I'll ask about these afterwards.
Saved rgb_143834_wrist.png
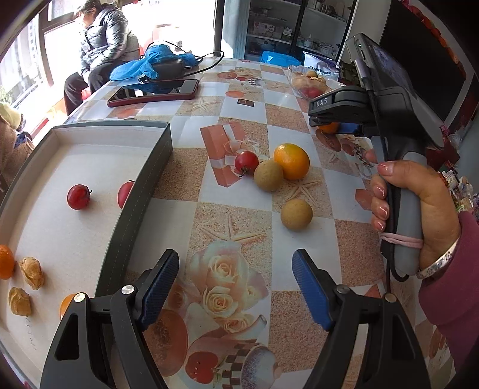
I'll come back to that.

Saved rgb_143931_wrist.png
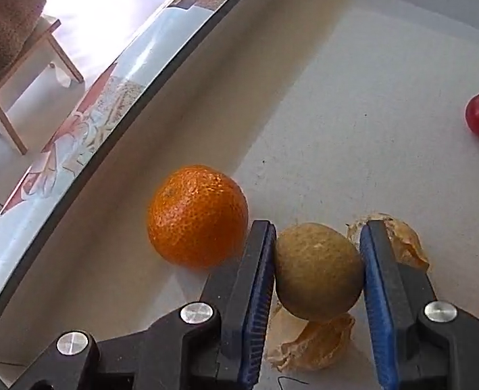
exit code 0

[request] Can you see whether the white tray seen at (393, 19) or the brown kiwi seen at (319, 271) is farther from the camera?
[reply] The white tray is the more distant one.
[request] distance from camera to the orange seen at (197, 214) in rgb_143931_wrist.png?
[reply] Looks like 13.8cm.
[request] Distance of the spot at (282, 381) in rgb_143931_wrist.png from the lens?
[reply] Approximately 14.1cm.
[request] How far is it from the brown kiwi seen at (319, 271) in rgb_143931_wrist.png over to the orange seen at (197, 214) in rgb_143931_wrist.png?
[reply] roughly 5.0cm
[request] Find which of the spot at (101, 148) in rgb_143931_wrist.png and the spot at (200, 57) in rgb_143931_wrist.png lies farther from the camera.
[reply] The farther one is the spot at (200, 57) in rgb_143931_wrist.png.
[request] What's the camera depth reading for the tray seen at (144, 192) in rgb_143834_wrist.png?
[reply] Its depth is about 12.9cm.
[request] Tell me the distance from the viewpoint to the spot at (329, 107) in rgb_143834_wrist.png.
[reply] 13.0cm or so.
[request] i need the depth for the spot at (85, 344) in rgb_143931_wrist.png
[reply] 7.7cm, roughly.
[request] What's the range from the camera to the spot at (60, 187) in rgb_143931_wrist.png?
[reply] Close to 18.6cm.
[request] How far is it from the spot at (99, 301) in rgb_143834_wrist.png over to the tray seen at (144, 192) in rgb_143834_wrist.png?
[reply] 8.8cm
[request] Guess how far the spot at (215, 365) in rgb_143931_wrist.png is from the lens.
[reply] 7.5cm or so.
